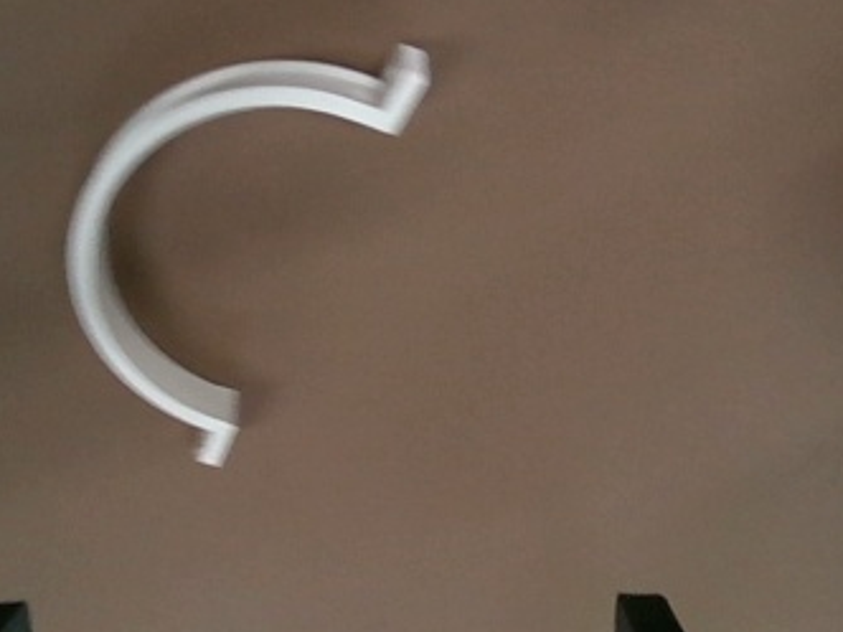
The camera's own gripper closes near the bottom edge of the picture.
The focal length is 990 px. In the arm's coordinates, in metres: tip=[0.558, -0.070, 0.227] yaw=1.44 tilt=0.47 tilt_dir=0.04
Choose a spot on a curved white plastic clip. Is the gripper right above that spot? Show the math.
Curved white plastic clip: at (336, 92)
Spot straight below the gripper: (304, 105)
Gap right in the picture ~ 0.011 m
Gap up in the picture ~ 0.003 m
Picture right, in the arm's axes = (cos(yaw), sin(yaw)) = (cos(1.44), sin(1.44)) = (0.130, 0.991)
Picture up, in the arm's axes = (-sin(yaw), cos(yaw)) = (-0.991, 0.130)
Move = gap right * picture right + gap up * picture up = 0.011 * (0.130, 0.991) + 0.003 * (-0.991, 0.130) = (-0.002, 0.011) m
Goal = tip + move = (0.558, -0.070) + (-0.002, 0.011) = (0.556, -0.059) m
Distance to move = sqrt((-0.002)**2 + 0.011**2) = 0.011 m
Lined up (within 0.02 m)? 0.011 < 0.02, so yes
